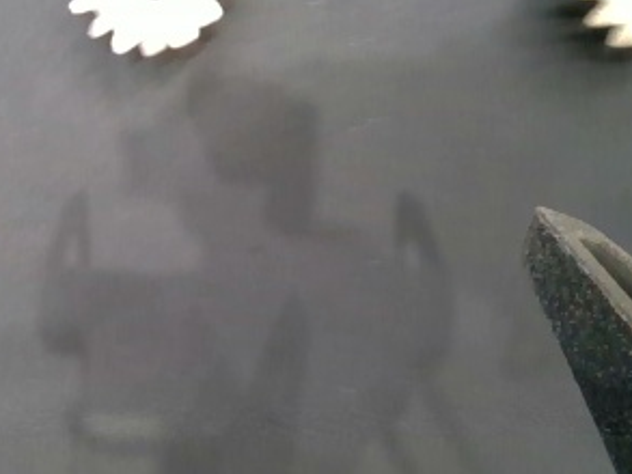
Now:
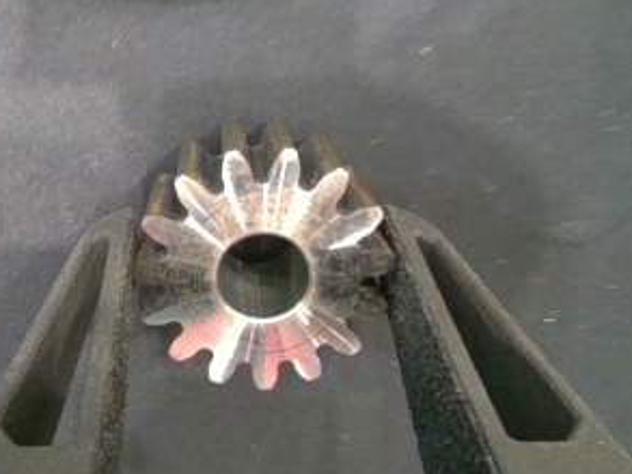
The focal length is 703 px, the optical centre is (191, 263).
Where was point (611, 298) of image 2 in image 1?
[407, 21]
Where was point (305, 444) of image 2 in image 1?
[214, 159]
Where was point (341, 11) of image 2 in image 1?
out of view
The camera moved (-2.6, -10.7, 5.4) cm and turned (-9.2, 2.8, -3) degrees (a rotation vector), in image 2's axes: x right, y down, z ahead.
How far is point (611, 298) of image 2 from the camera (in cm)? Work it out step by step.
Match in image 1: (407, 21)
Lens distortion: small
Without the rotation = (407, 21) rotated by (9.2, -2.8, 3) degrees = (400, -97)
Disparity in y = -97 - 298 = -395 px
Pixels from centre = -97 - 263 = -360 px
Depth = (focal length * move down - pixels from centre * move ahead) / disparity = (703 * (-10.7) - (-360) * 5.4) / (-395) = (-7522.1 - (-1944)) / (-395) = -5578.1 / (-395) = 14.1 cm
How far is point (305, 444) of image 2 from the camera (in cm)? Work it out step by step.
Match in image 1: (214, 159)
Lens distortion: small
Without the rotation = (214, 159) rotated by (9.2, -2.8, 3) degrees = (188, 40)
Disparity in y = 40 - 444 = -404 px
Pixels from centre = 40 - 263 = -223 px
Depth = (focal length * move down - pixels from centre * move ahead) / disparity = (703 * (-10.7) - (-223) * 5.4) / (-404) = (-7522.1 - (-1204.2)) / (-404) = -6317.9 / (-404) = 15.6 cm
